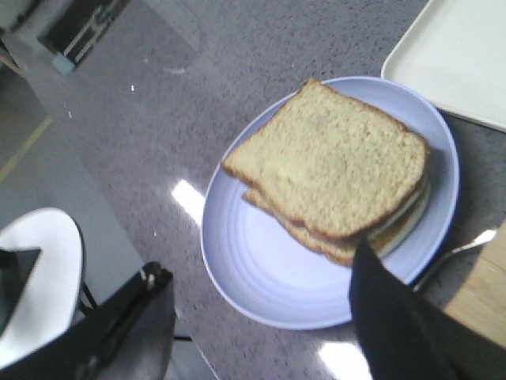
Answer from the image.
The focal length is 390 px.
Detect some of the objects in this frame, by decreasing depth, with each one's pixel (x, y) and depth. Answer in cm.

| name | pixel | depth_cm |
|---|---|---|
| light blue plate | [251, 260] | 34.4 |
| white tray | [453, 54] | 31.4 |
| bread sandwich | [336, 170] | 26.7 |
| metal spoon | [486, 236] | 24.3 |
| wooden cutting board | [480, 304] | 21.9 |

